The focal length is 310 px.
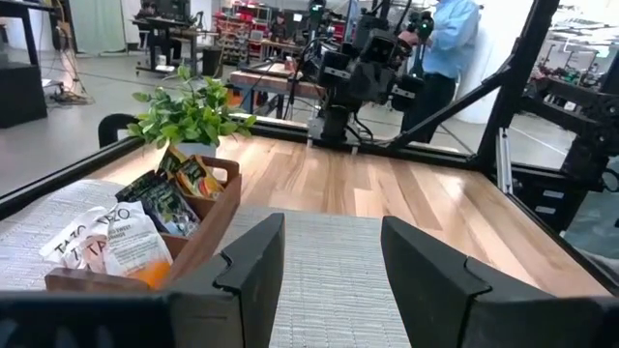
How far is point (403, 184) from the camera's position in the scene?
610mm

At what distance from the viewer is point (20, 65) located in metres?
2.796

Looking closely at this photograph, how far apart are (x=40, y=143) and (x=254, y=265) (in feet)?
10.914

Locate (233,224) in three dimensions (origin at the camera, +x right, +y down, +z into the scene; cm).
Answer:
(-10.0, 6.1, 40.2)

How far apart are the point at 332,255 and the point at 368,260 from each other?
44 millimetres

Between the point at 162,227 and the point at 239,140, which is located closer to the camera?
the point at 162,227

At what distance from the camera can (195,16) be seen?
14.356ft

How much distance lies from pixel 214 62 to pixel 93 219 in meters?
4.655

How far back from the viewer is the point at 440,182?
0.649 meters

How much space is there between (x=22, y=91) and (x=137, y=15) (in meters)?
2.124

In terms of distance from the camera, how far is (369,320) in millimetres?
291

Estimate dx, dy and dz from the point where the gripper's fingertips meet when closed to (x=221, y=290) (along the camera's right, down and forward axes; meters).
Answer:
(-0.027, 0.002, -0.051)

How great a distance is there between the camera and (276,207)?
1.518ft

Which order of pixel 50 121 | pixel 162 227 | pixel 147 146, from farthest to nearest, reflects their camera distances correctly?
pixel 50 121 → pixel 147 146 → pixel 162 227

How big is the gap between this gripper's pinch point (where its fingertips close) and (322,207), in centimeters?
37.4

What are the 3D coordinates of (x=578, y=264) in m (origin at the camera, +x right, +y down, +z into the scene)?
(0.373, 0.122, 0.432)

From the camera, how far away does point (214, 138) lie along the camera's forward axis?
43.0 centimetres

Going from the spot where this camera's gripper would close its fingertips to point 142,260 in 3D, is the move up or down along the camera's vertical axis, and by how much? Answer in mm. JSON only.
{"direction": "down", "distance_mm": 47}

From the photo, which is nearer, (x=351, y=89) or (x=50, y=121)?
(x=351, y=89)

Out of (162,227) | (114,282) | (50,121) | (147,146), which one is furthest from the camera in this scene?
(50,121)

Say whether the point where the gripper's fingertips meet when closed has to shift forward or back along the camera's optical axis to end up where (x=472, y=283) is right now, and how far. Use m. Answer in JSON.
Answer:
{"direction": "back", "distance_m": 0.047}

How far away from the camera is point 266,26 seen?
4.103 m

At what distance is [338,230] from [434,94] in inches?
73.68

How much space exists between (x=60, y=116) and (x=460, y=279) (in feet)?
13.330

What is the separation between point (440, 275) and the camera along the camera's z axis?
69 millimetres

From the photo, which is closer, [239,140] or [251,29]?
[239,140]

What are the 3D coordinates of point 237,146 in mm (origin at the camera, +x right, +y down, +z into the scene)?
(-160, -66, 677)
